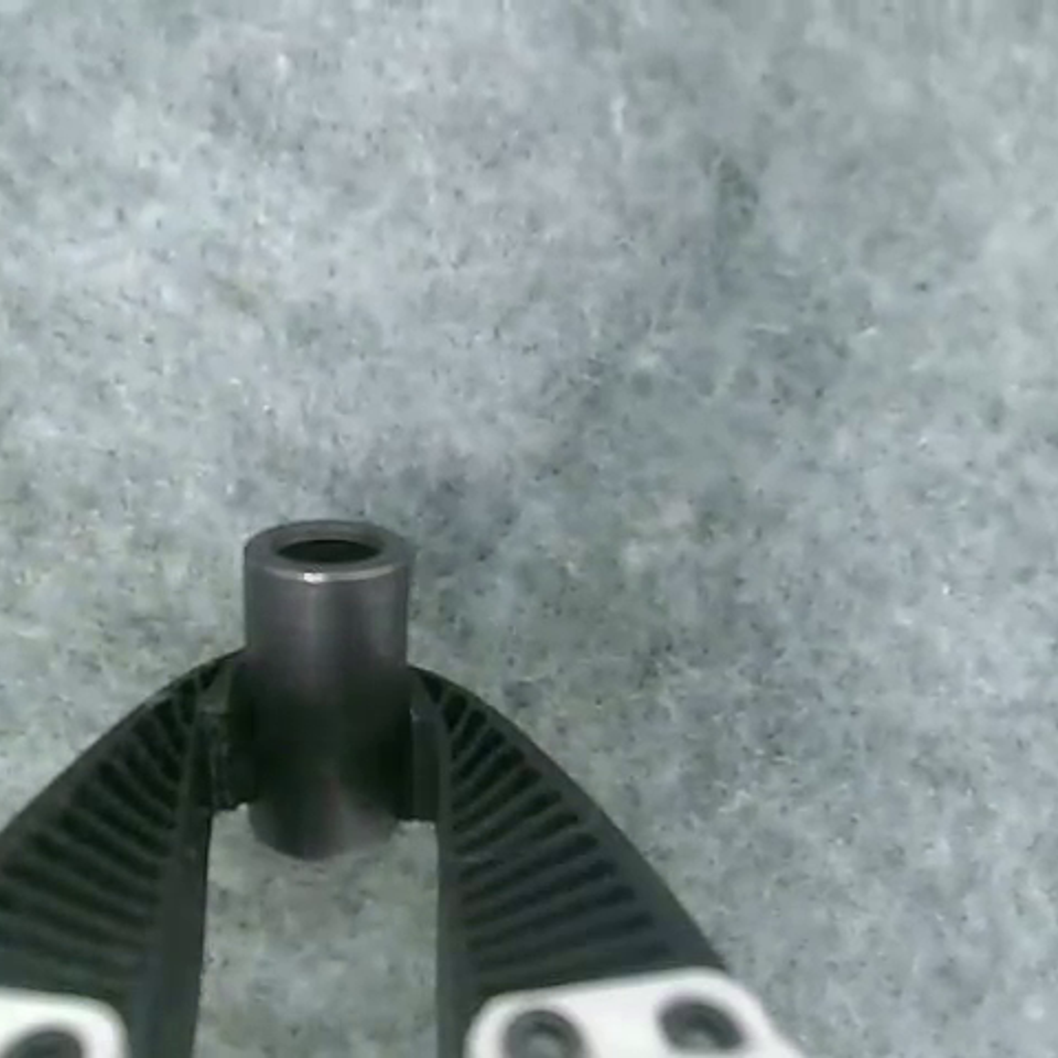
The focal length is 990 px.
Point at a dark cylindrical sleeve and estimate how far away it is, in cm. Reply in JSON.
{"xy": [325, 620], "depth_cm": 10.8}
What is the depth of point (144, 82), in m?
0.135
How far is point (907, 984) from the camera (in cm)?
15.1
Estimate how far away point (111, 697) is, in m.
0.131
